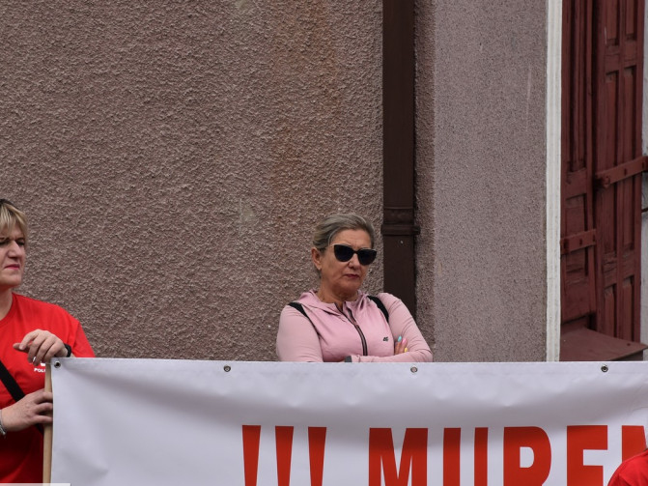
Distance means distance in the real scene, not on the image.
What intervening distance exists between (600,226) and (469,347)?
361 cm

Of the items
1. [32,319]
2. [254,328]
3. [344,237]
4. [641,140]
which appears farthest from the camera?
[641,140]

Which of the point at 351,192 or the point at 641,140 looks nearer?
the point at 351,192

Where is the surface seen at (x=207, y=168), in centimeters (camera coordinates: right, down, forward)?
(-52, -33, 1147)

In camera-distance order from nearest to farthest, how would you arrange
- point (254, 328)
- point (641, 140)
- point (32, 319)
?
point (32, 319)
point (254, 328)
point (641, 140)

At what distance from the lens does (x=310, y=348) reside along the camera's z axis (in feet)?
30.8

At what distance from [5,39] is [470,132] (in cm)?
252

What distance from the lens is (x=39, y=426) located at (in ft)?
26.8

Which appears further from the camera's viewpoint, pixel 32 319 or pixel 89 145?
pixel 89 145

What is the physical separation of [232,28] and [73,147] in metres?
0.89

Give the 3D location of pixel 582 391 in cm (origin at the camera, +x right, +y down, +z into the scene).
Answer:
(88, 51, 884)

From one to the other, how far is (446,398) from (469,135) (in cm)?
389

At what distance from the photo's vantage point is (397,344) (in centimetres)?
979

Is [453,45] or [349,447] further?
[453,45]

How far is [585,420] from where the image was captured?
29.0 feet

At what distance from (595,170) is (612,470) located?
7.21 meters

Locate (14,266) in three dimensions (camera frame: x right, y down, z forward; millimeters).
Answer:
(-934, 70, 7832)

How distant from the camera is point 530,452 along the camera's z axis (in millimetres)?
8801

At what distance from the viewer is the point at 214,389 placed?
8698mm

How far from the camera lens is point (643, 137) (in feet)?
56.1

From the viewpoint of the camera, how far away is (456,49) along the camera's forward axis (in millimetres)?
12243

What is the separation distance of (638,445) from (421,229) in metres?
3.30

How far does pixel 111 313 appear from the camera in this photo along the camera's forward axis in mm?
11370
